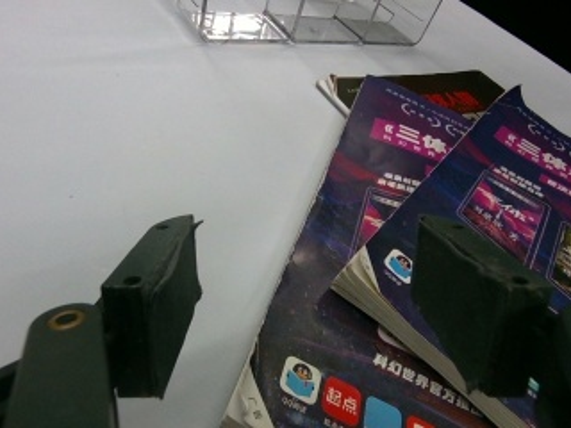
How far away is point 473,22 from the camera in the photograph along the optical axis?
53.6 centimetres

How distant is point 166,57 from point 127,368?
229mm

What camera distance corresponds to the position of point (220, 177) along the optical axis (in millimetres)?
192

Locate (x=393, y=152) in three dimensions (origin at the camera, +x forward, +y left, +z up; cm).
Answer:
(23.2, -6.4, 3.7)

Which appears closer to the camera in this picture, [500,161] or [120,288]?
[120,288]

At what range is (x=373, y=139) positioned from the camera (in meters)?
0.234

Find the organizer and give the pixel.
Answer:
(316, 13)

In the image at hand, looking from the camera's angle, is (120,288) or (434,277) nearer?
(120,288)

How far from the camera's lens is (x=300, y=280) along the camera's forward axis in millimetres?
153

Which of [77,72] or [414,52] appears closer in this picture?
[77,72]

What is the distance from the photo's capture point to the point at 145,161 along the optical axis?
0.605ft

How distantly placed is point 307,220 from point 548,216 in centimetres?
14.2

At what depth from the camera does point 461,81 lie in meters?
0.358

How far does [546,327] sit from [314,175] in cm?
15.5

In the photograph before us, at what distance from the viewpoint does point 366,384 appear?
0.432ft

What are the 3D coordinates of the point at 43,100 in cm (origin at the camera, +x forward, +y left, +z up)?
(19.0, 12.2, 5.7)

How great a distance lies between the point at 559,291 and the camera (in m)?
0.178

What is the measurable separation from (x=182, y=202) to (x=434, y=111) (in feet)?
0.656
